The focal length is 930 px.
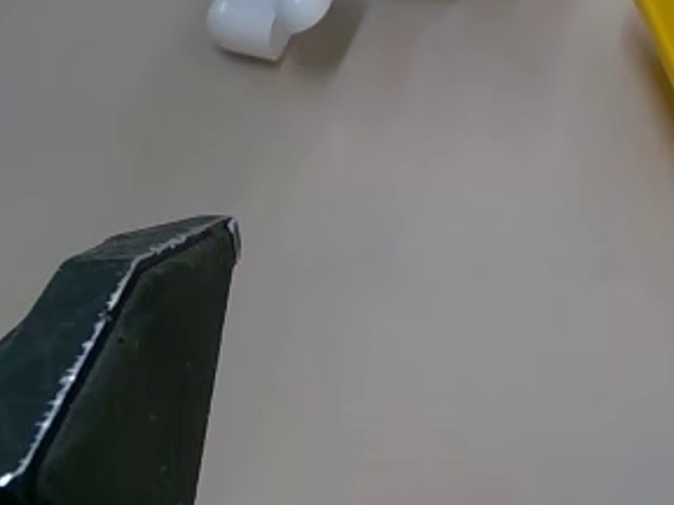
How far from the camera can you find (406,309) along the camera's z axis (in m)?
0.289

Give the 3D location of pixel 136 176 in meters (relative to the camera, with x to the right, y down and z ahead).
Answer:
(-0.067, -0.027, 0.326)

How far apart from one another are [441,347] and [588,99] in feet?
0.405

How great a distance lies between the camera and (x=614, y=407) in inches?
10.49

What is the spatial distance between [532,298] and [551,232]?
27mm

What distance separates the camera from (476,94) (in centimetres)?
34.5

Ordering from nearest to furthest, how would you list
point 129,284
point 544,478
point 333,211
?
1. point 129,284
2. point 544,478
3. point 333,211

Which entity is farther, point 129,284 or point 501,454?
point 501,454

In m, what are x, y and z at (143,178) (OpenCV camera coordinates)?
(-0.064, -0.026, 0.325)

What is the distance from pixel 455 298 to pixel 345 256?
0.126 feet

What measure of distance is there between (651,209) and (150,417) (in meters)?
0.264

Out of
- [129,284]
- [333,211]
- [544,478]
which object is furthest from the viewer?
[333,211]

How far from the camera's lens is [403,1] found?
0.379m

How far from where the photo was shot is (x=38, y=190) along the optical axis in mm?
323

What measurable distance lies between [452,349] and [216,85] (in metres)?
0.141

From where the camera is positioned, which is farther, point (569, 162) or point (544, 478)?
point (569, 162)

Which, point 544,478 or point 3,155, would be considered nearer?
point 544,478

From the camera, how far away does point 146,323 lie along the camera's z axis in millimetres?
75

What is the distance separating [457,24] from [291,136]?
9.0 centimetres

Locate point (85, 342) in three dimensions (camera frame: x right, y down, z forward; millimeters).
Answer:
(-17, 6, 69)

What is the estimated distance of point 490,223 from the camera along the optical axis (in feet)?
1.012

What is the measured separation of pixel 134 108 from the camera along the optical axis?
0.345 meters

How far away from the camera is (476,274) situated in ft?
0.971
